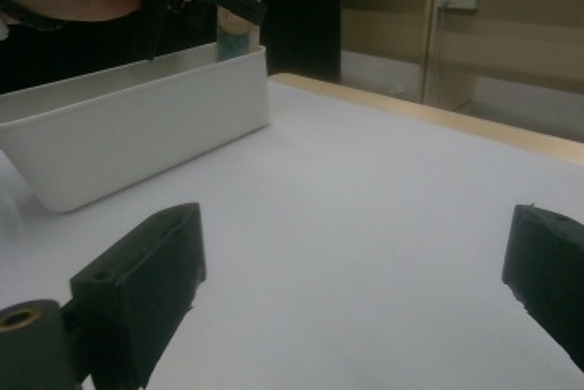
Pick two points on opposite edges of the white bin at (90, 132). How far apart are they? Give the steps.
Physical span ≈ 25.2 cm
Opposite edges: (9, 159), (266, 96)
Apparent span = √((266 − 9)² + (159 − 96)²) = 265 px
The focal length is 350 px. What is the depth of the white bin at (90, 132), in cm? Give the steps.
Depth = focal length × physical span / apparent span = 350 × 25.2 / 265 = 33.3 cm
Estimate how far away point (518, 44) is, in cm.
140.8
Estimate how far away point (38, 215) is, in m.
0.327
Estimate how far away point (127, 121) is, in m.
0.327
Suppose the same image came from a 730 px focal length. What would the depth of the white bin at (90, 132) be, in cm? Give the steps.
Depth = focal length × physical span / apparent span = 730 × 25.2 / 265 = 69.4 cm
